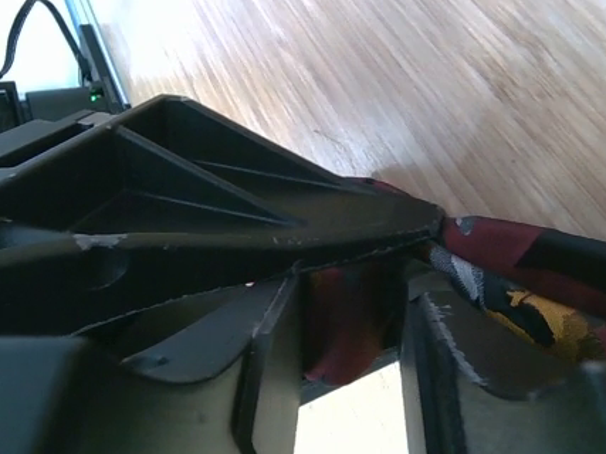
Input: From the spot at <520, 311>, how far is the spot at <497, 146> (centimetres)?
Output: 3.6 centimeters
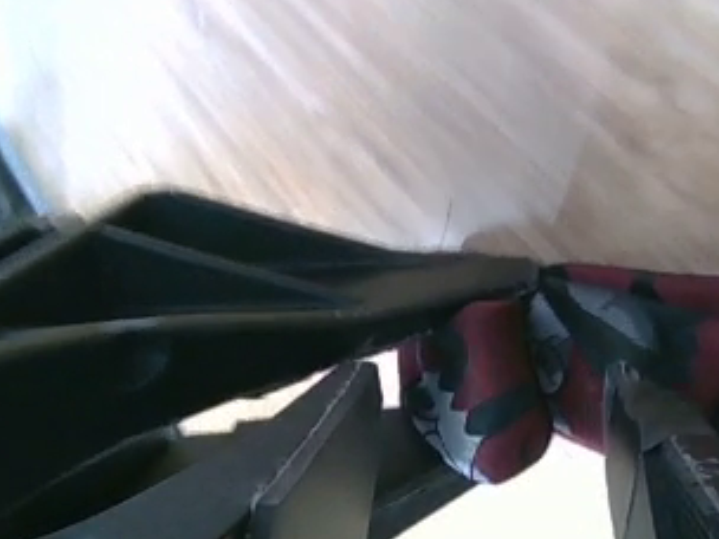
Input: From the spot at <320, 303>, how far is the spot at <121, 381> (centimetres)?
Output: 4.0 centimeters
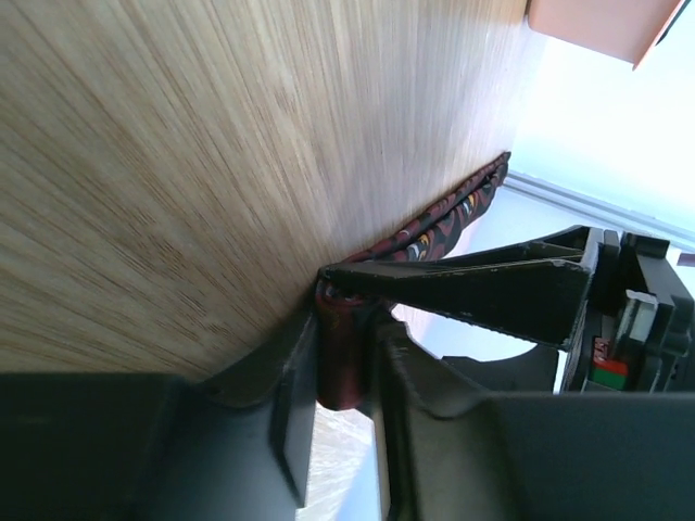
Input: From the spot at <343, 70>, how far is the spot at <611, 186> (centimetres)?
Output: 78.4 centimeters
